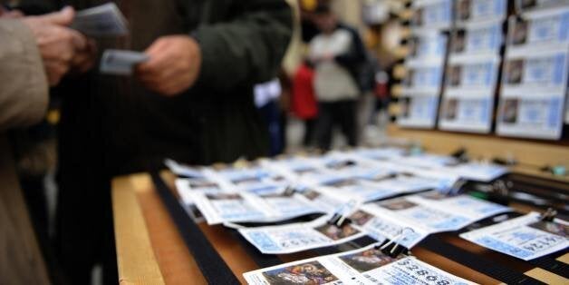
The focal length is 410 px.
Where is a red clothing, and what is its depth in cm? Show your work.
Location: (303, 93)
Edge pixels: (303, 64), (304, 119)
Apparent span = √((304 − 303)² + (119 − 64)²) = 55 px
Real span ≈ 50.5 cm
Distance = focal length × real span / apparent span = 410 × 50.5 / 55 = 376.5 cm
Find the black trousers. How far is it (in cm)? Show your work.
Location: (336, 119)
Edge pixels: (320, 148), (349, 100)
Apparent span = √((349 − 320)² + (148 − 100)²) = 56 px
Real span ≈ 47.6 cm
Distance = focal length × real span / apparent span = 410 × 47.6 / 56 = 348.5 cm
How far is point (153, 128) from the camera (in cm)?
129.5
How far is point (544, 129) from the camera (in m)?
1.144
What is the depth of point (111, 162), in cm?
127.6
